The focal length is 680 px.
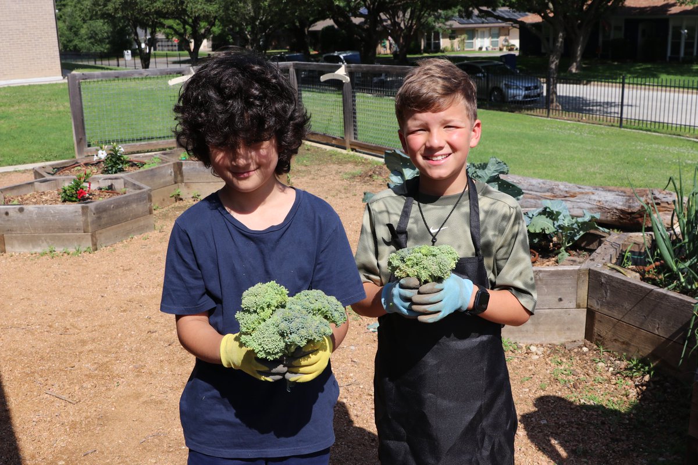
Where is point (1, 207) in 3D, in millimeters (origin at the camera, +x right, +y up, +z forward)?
(-3544, 252, 6887)

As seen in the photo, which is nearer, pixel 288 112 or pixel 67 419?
pixel 288 112

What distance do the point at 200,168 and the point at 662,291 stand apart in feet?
20.5

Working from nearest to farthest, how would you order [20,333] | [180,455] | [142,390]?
[180,455]
[142,390]
[20,333]

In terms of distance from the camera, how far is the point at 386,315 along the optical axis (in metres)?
2.50

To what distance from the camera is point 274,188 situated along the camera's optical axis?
2.26 m

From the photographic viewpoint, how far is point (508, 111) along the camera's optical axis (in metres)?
21.3

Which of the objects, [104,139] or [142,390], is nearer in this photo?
[142,390]

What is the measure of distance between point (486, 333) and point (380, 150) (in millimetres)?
9069

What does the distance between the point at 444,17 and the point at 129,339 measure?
191 ft

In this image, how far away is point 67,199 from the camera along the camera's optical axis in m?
7.27

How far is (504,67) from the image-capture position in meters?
25.0

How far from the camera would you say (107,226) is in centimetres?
712

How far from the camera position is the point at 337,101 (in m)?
12.3

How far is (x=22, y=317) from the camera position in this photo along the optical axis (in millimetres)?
5500

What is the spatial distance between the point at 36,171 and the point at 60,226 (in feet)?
6.63

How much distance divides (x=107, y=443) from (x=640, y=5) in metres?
47.7

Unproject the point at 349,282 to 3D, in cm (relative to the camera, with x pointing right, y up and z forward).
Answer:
(0, -16, 221)

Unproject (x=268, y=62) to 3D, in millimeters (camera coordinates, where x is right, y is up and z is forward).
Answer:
(-277, 584, 2320)

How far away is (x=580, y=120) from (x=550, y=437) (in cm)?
1651

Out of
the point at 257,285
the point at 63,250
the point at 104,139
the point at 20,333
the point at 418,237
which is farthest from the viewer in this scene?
the point at 104,139

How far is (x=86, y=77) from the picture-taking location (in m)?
10.6

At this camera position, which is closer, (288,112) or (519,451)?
(288,112)
